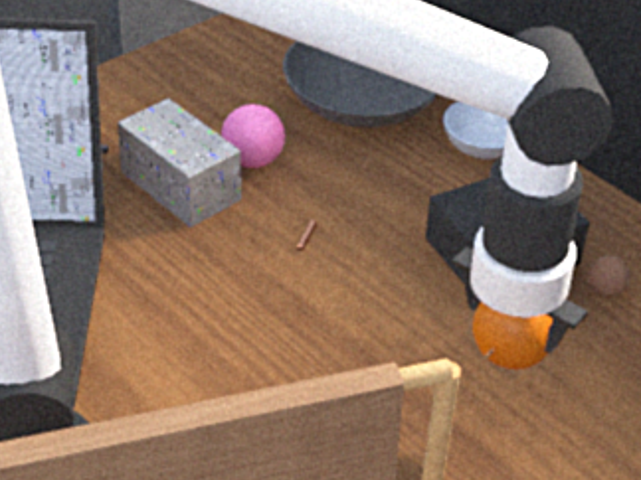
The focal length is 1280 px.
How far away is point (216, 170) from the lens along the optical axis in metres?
1.283

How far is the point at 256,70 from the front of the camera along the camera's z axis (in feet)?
4.968

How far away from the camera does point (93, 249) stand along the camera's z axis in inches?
49.48

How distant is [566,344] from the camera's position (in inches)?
47.20

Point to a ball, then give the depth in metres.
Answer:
(608,275), 1.222 metres

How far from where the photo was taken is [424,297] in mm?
1240

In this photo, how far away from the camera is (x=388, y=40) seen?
804mm

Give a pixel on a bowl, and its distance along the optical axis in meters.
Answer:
[475,131], 1.434 meters
